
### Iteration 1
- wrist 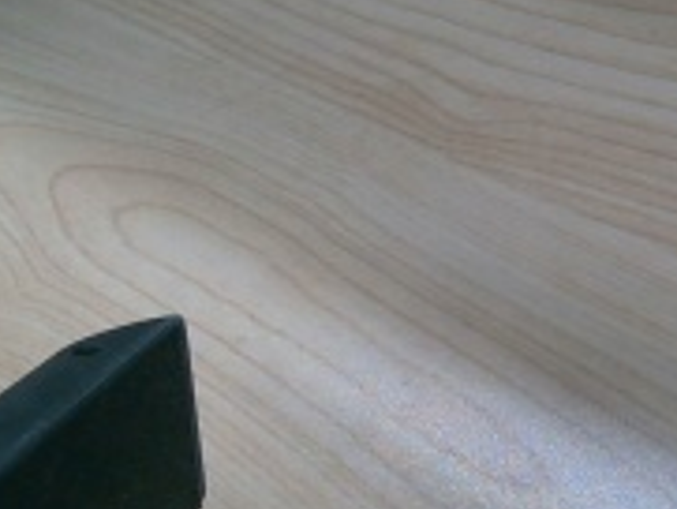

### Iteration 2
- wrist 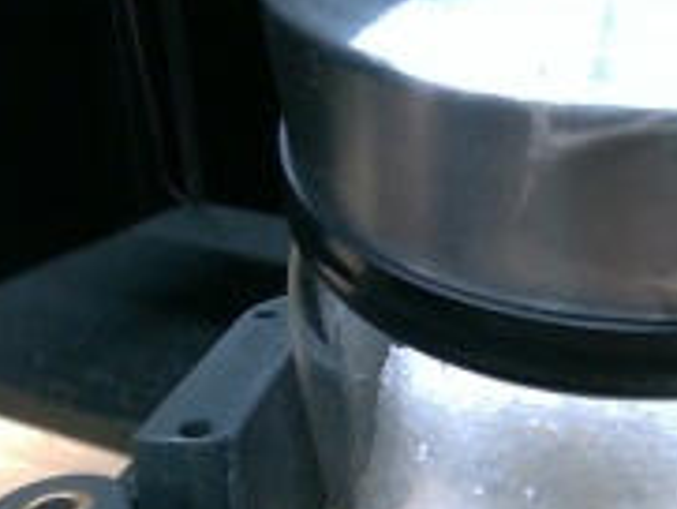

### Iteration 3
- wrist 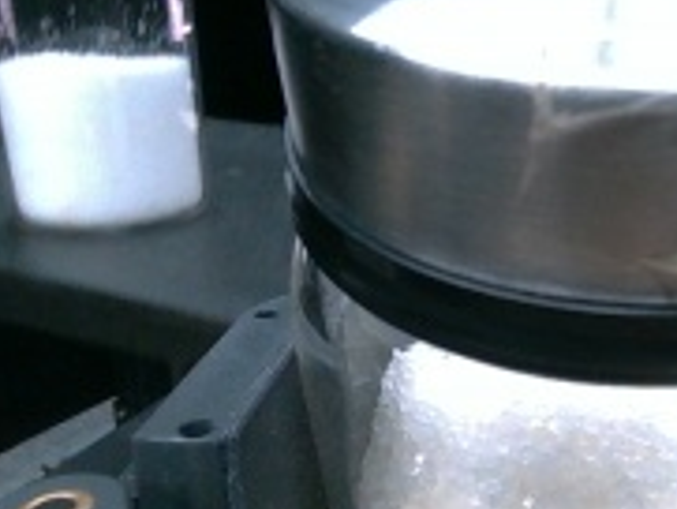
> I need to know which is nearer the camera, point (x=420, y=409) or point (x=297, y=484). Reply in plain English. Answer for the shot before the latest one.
The nearer one is point (x=420, y=409).
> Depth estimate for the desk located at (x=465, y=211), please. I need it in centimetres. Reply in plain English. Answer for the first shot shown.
22.9 centimeters from the camera.
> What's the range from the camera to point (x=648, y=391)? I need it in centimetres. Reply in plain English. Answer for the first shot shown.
Around 17.7 centimeters.
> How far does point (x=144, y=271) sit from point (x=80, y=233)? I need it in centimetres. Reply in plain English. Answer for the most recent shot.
Somewhere around 3.7 centimeters.
